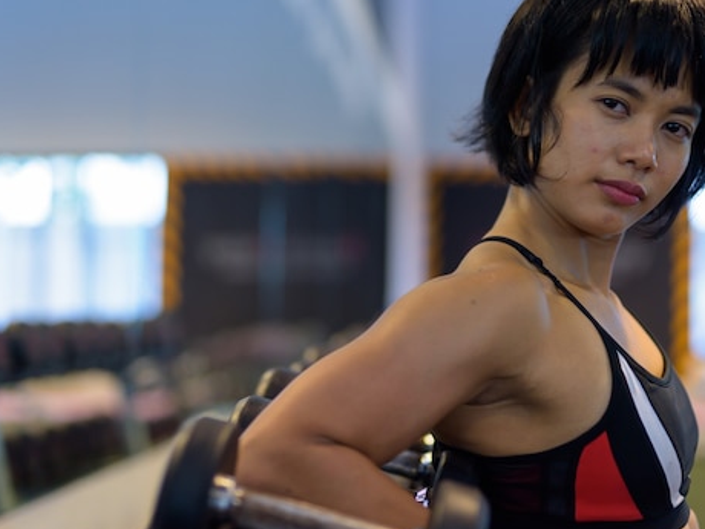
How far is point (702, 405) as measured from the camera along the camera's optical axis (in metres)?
6.68

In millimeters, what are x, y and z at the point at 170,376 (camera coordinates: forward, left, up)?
(5877, 1044, -643)

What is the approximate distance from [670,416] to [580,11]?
0.34 metres

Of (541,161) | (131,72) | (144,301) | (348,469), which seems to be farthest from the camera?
(144,301)

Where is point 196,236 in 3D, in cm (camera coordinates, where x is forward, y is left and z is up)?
(842, 129, 23)

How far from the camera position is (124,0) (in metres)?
4.19

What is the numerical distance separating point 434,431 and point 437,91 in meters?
6.87

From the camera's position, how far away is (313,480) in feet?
2.24

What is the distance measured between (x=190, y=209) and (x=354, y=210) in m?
1.49

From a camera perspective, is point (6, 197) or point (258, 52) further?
point (258, 52)

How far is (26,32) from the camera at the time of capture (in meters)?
2.98

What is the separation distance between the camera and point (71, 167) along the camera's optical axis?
449cm

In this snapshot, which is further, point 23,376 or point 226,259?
point 226,259

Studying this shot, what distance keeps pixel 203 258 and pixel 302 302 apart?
99 centimetres

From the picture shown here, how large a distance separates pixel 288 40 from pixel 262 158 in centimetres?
168

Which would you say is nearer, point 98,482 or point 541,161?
point 541,161

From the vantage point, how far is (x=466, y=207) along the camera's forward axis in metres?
8.91

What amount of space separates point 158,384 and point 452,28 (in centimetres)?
278

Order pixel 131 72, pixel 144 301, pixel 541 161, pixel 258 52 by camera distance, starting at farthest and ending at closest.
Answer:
pixel 258 52 > pixel 144 301 > pixel 131 72 > pixel 541 161

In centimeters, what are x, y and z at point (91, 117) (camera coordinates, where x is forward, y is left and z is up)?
(432, 111, 62)

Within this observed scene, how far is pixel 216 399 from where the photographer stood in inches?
271

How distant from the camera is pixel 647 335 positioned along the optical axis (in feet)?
3.41

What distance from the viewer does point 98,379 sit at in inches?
247
